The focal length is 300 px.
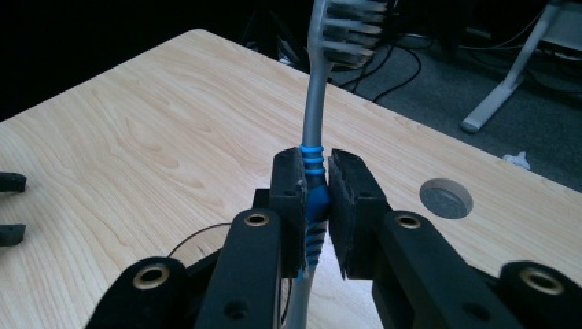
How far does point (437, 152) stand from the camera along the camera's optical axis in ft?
1.102

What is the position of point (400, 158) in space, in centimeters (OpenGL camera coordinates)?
(12.5, 0.8, -33.6)

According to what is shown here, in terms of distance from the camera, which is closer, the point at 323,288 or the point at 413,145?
the point at 323,288

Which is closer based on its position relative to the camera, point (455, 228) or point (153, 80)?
point (455, 228)

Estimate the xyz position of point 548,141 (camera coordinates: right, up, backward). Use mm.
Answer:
(1008, 91, -1151)

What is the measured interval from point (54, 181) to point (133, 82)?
20.4cm

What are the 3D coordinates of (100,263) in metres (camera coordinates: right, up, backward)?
(-0.181, -0.094, -0.283)

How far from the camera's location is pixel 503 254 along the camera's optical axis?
0.257 m

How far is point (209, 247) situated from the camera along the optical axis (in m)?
0.188

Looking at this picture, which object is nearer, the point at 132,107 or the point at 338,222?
the point at 338,222

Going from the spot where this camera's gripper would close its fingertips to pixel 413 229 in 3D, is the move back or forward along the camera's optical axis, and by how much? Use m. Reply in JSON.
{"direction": "back", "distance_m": 0.043}

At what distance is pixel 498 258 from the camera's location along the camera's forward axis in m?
0.255

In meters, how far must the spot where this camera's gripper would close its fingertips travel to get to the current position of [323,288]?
0.169

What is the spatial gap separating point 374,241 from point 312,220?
0.025 metres

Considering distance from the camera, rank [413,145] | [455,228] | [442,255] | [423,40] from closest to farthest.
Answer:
[442,255] < [455,228] < [413,145] < [423,40]

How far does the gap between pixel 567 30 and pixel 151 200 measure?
1.521 m

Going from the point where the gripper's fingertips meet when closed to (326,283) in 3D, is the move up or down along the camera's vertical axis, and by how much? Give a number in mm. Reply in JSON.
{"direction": "down", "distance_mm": 93}

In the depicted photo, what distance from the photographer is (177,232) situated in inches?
11.74

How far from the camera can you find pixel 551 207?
0.282 meters

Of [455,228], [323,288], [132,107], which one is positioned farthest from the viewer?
[132,107]

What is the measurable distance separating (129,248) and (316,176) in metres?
0.264

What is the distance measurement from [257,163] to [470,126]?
115.7 centimetres

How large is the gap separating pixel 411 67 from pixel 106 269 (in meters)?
1.635

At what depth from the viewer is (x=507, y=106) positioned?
129.7cm

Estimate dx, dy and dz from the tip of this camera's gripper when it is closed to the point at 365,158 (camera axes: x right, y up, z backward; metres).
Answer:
(0.078, 0.016, -0.228)

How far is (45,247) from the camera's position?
0.984 feet

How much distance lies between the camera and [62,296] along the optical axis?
0.266 metres
